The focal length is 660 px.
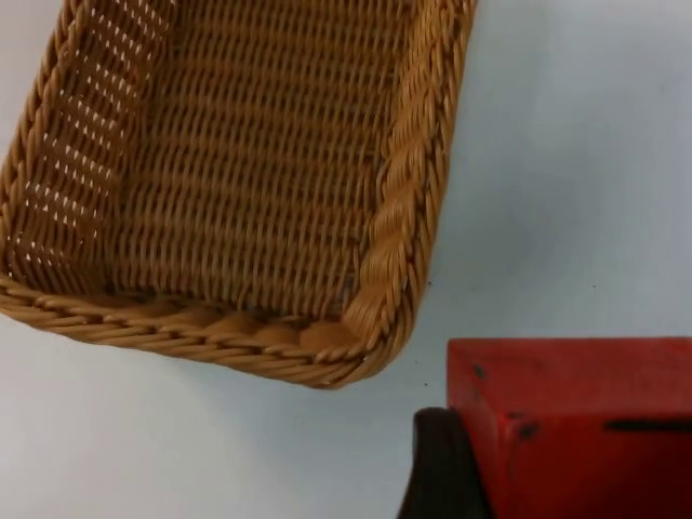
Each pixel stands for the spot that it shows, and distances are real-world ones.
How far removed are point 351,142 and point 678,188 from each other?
0.566ft

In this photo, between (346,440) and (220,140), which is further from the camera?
(220,140)

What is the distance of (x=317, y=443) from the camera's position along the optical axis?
0.319m

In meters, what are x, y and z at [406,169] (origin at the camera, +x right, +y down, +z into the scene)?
(0.028, -0.050, 0.304)

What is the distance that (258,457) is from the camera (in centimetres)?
31.9

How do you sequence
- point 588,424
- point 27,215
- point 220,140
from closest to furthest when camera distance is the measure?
point 588,424 < point 27,215 < point 220,140

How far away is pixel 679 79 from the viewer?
36.6 cm

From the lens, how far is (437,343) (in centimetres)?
33.0

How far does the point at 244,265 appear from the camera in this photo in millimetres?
334

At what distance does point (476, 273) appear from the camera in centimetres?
34.0

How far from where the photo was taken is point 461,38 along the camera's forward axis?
305 mm

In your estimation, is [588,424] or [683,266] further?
[683,266]

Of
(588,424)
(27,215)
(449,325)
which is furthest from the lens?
(449,325)

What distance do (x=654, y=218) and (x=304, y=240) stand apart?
0.181 meters

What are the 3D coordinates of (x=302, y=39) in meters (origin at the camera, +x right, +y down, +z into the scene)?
(-0.024, -0.134, 0.371)

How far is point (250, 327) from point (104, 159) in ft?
0.410

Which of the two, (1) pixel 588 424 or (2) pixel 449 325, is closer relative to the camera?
(1) pixel 588 424

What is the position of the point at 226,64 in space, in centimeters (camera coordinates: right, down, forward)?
(-6.6, -11.9, 36.8)

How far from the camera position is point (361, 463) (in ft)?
1.037

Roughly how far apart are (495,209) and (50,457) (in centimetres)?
25.6

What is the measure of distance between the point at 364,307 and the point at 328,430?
6.9 centimetres

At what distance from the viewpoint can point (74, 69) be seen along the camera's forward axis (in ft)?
1.051

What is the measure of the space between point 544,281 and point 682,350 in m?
0.222
